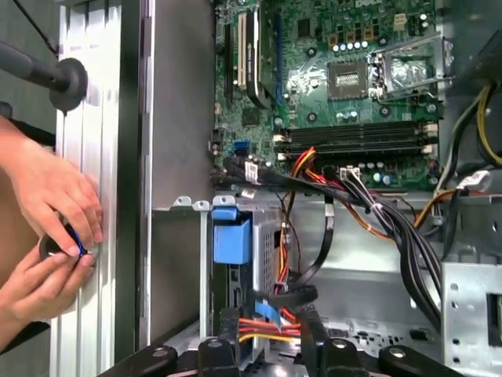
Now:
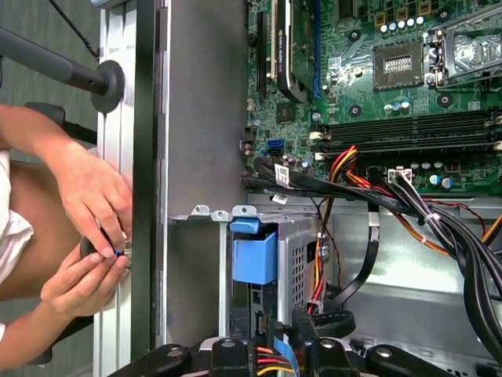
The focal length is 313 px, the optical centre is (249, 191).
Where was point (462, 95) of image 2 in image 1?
[397, 108]
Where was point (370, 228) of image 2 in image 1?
[326, 218]
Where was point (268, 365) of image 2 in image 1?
[246, 333]
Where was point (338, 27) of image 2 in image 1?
[297, 43]
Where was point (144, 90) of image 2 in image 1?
[128, 91]
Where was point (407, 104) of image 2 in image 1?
[355, 113]
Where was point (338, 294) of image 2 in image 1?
[299, 278]
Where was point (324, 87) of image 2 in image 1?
[285, 96]
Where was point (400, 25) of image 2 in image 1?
[349, 46]
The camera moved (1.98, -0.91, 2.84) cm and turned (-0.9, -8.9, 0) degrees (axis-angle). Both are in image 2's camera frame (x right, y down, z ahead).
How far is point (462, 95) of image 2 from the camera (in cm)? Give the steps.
Same point in image 1: (397, 108)
Lens distortion: small
Without the rotation = (397, 108) rotated by (0.9, 8.9, 0) degrees = (463, 95)
Disparity in x = 463 - 462 = 1 px, too small to triangulate
Depth ≈ 25.9 cm
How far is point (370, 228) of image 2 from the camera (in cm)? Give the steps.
Same point in image 1: (326, 218)
Lens distortion: small
Without the rotation = (326, 218) rotated by (0.9, 8.9, 0) degrees = (380, 214)
Disparity in y = 214 - 228 = -14 px
Pixels from centre = 214 - 191 = 23 px
Depth = (focal length * move down - pixels from centre * move ahead) / disparity = (313 * (-0.91) - 23 * 2.84) / (-14) = (-284.83 - 65.32) / (-14) = -350.15 / (-14) = 25.0 cm
